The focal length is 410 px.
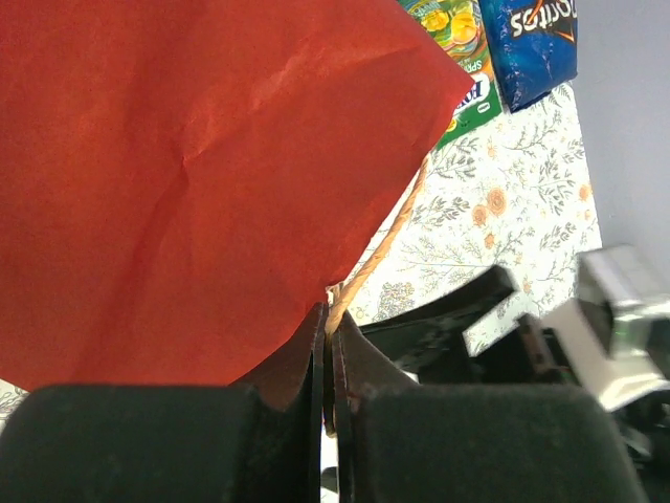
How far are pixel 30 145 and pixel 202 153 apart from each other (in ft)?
0.206

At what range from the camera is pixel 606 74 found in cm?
64.2

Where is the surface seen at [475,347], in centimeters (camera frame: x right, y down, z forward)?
(18.1, 11.8, 53.4)

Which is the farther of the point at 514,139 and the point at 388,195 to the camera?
the point at 514,139

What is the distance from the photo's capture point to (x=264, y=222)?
16.4cm

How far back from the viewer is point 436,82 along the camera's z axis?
7.07 inches

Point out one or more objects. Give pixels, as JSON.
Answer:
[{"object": "string handle", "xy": [382, 246]}]

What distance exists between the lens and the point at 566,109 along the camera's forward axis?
0.630 metres

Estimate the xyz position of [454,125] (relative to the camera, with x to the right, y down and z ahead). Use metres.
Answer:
(0.142, -0.161, 0.495)

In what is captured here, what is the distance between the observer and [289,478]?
0.197 feet

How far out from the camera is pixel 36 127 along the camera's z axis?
0.489ft

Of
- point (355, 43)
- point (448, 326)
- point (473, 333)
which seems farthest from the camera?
point (473, 333)

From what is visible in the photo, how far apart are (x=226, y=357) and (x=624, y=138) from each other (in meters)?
0.751

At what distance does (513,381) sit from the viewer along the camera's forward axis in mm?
232

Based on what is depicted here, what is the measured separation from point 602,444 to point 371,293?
414 millimetres

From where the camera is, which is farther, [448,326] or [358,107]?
[448,326]

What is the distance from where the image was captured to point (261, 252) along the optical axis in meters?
0.163

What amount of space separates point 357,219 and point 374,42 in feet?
0.253
